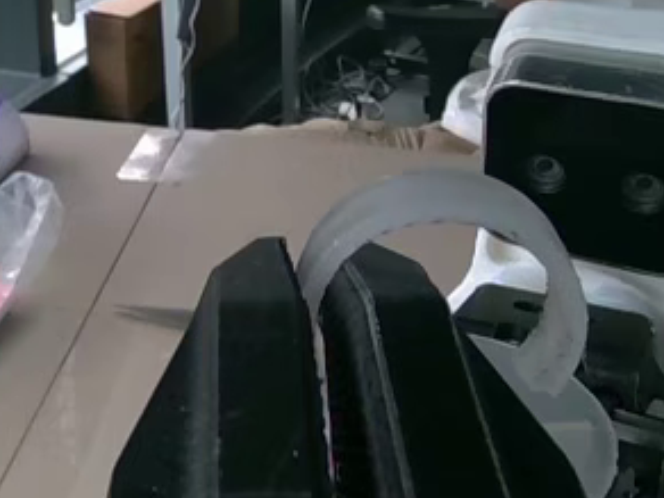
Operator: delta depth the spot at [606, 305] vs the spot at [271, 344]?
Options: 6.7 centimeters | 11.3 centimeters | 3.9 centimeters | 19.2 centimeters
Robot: 11.3 centimeters
